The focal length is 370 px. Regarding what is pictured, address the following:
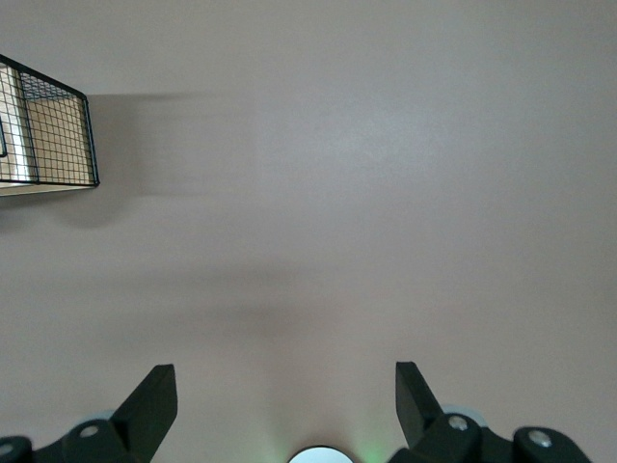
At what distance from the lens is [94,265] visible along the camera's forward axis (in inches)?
26.28

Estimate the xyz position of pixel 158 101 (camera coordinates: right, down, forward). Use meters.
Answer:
(-0.261, -0.225, 0.635)

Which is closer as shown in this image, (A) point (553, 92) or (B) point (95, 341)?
(A) point (553, 92)

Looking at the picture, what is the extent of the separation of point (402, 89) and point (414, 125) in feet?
0.212

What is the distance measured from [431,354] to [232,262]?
0.399 meters

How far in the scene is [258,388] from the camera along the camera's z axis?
27.25 inches

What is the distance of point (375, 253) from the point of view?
0.663 m

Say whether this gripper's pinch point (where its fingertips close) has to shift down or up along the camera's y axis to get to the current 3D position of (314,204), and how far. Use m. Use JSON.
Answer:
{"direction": "up", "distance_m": 0.111}

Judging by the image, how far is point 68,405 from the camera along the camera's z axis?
27.45 inches

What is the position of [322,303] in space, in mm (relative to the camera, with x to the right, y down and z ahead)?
(21, 127, 674)

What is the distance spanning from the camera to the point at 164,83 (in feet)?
2.074

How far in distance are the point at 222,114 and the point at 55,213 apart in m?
0.347

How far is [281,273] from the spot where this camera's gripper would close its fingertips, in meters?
0.506

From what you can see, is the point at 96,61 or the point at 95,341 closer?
the point at 96,61

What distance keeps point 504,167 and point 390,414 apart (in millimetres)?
495

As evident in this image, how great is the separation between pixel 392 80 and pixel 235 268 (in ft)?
1.392

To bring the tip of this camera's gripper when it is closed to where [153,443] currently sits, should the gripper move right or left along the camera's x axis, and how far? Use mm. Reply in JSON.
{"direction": "left", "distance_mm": 43}

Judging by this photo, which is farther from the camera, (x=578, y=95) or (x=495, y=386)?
(x=495, y=386)

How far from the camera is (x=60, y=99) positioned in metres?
0.606

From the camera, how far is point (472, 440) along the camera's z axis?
0.097m

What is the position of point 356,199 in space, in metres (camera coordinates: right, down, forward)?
(0.079, -0.059, 0.653)

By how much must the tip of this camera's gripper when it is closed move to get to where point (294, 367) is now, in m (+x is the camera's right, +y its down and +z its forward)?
(-0.019, 0.187, 0.524)

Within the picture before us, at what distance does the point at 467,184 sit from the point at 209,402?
615 millimetres

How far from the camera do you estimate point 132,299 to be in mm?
674

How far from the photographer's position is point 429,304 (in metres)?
0.673
